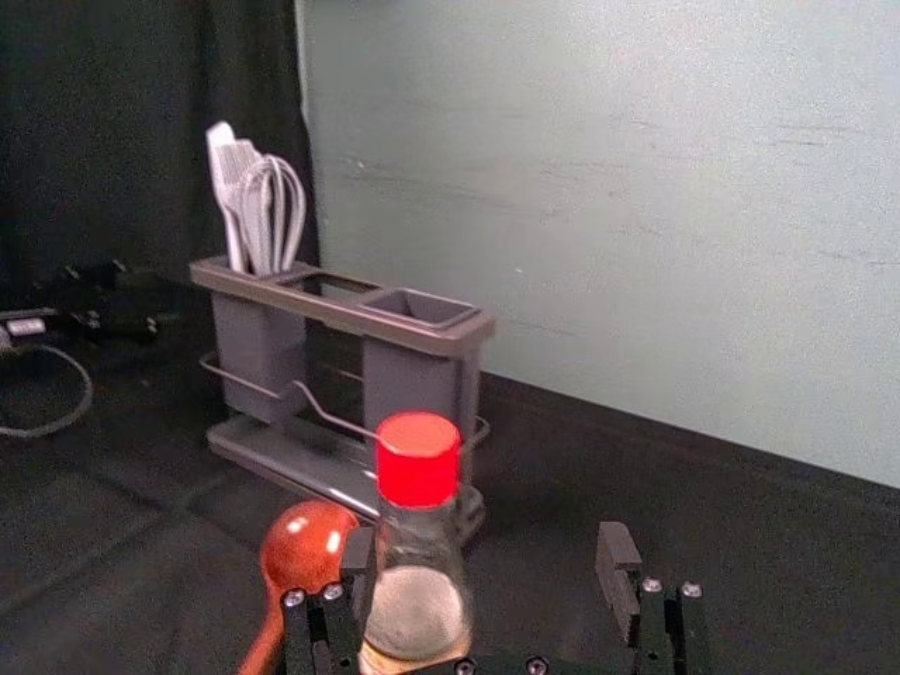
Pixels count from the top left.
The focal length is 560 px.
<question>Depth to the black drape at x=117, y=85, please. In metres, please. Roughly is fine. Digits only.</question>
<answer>0.82</answer>
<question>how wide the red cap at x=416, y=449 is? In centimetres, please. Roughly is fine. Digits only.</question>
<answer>3</answer>
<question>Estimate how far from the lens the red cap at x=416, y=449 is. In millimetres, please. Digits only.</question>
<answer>185</answer>
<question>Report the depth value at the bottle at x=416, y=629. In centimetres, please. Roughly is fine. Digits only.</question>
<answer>20</answer>
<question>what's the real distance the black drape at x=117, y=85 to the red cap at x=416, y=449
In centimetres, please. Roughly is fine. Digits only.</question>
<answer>90</answer>
